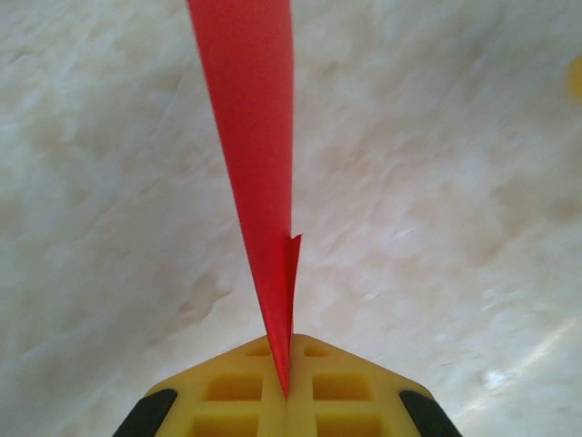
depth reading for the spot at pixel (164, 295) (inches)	11.3
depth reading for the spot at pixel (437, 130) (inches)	11.1
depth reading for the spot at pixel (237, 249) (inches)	11.2
